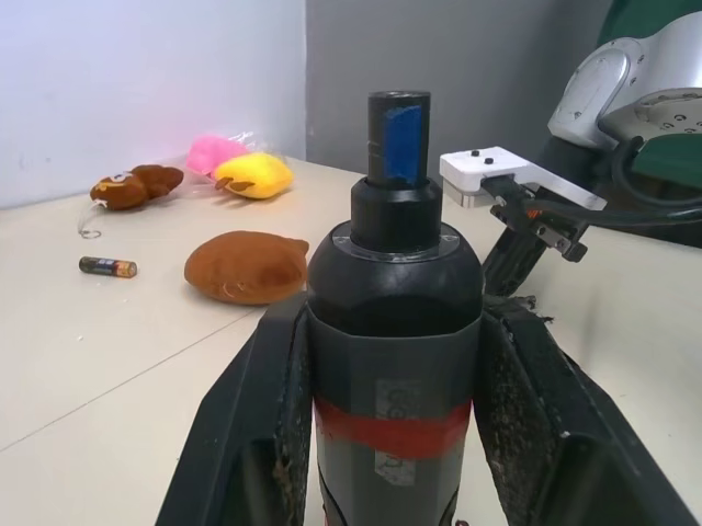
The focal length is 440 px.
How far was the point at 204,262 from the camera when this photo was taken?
0.343 metres

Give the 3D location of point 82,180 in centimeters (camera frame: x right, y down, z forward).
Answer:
(-37.0, -11.7, 59.0)

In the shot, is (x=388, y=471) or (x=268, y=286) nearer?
(x=388, y=471)

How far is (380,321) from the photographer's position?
72mm

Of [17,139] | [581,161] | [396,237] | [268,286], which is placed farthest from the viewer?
[17,139]

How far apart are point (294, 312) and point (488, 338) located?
36mm

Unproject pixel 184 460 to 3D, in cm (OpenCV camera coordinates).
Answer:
(-2.3, 2.7, 5.9)

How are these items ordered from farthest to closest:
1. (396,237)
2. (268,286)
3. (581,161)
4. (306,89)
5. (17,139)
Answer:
(306,89), (17,139), (268,286), (581,161), (396,237)

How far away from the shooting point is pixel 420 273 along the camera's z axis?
0.235ft

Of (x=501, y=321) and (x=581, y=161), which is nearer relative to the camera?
(x=501, y=321)

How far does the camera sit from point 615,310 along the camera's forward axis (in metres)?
0.350

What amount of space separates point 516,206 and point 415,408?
0.231 metres

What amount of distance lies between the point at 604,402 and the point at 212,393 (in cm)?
5.8

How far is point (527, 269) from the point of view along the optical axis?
1.054 feet

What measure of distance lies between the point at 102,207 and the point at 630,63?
565 mm

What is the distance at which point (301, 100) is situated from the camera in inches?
33.65

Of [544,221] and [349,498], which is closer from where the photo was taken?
[349,498]

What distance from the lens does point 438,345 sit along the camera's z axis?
72 mm

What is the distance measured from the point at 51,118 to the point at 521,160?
1.870 feet

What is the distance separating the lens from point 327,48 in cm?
81.3

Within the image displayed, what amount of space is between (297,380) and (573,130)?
278 mm

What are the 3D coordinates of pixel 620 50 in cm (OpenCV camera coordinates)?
(16.9, -13.5, 26.9)

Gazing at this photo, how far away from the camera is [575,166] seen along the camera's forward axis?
28.1 cm
